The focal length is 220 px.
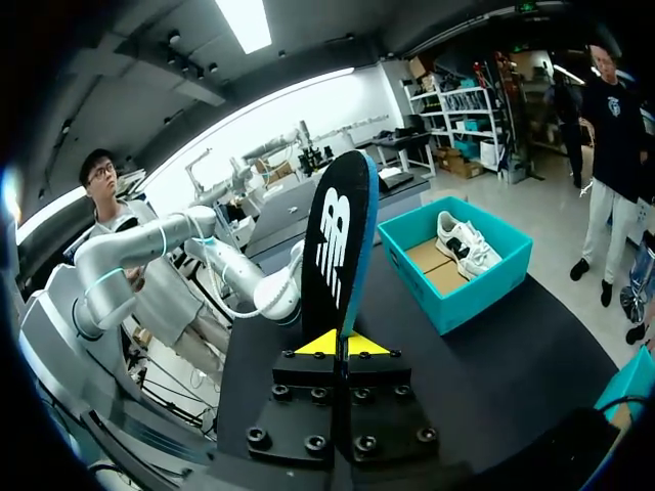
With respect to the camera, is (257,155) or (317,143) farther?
(317,143)

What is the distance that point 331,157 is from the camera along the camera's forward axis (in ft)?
11.74

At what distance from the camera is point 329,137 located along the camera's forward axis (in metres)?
3.59

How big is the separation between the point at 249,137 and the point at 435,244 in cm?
429.3

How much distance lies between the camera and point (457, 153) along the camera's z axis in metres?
2.89

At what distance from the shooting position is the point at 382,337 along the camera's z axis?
1.659 ft

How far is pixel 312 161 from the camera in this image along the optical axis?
1523mm

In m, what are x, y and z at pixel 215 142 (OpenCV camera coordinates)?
(-2.683, -2.281, 3.492)

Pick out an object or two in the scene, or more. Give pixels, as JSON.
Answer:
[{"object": "insole", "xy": [337, 247]}]

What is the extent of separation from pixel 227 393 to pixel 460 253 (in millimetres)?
807

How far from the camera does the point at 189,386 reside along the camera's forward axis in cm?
141.7

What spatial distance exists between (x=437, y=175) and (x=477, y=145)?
0.93 meters

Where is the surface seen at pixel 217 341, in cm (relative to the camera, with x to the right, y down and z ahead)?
(-69.9, 49.5, 96.8)

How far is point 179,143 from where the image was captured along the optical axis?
3267 millimetres

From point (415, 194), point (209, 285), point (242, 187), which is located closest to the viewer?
point (415, 194)

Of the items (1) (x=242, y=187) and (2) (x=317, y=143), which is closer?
(1) (x=242, y=187)

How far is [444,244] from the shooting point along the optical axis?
62.6cm

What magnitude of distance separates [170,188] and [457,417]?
18.368 ft
